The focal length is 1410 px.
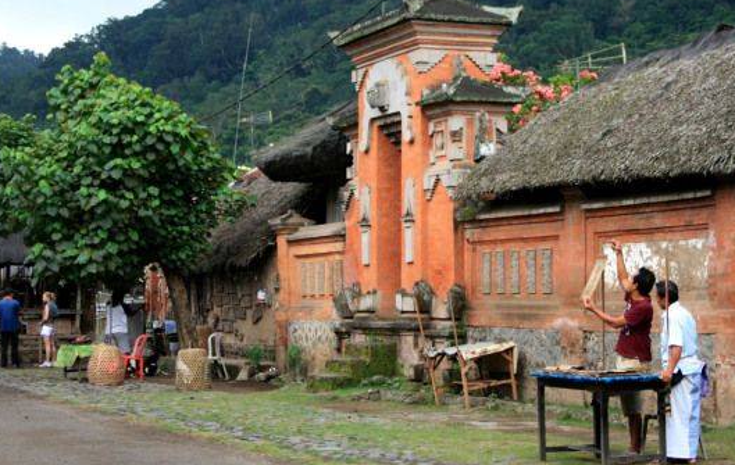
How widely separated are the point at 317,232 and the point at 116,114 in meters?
4.37

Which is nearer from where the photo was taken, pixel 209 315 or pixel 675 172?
pixel 675 172

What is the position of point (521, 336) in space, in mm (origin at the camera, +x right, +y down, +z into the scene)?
(2194, 1483, 20097)

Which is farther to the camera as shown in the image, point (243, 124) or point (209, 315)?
point (243, 124)

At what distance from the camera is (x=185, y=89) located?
66.8m

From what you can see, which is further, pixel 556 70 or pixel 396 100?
pixel 556 70

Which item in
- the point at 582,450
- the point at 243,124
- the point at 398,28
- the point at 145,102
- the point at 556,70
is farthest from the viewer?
the point at 243,124

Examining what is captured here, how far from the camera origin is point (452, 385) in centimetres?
2059

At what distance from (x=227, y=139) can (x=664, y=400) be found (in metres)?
53.6

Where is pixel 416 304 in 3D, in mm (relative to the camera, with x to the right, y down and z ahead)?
(753, 1119, 21897)

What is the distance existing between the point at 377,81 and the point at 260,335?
27.1 ft

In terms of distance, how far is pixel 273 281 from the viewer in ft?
94.0

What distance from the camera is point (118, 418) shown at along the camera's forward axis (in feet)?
61.2

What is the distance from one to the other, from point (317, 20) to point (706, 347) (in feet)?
177

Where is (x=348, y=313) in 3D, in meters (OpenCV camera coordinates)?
(-0.33, 1.38, 24.25)

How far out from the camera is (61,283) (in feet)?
91.6

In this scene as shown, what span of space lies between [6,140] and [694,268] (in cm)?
2560

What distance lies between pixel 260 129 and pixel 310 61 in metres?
4.14

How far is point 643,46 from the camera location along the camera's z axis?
1864 inches

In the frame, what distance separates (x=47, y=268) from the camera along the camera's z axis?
26.3 m

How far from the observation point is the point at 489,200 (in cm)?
2084

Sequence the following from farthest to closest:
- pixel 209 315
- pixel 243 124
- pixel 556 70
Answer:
pixel 243 124
pixel 556 70
pixel 209 315

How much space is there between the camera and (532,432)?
53.6ft
